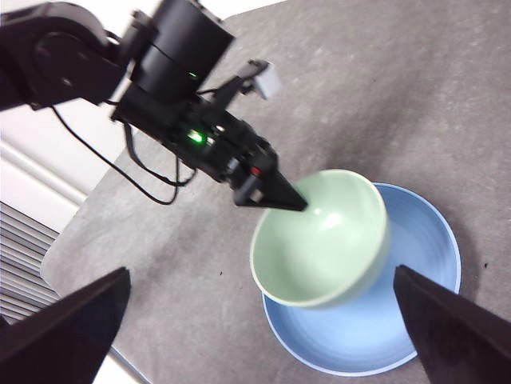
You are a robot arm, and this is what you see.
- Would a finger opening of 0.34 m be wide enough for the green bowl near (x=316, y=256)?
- yes
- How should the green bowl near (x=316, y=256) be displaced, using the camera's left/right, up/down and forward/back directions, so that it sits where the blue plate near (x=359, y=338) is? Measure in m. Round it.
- 0.03 m to the right, 0.07 m down and 0.04 m back
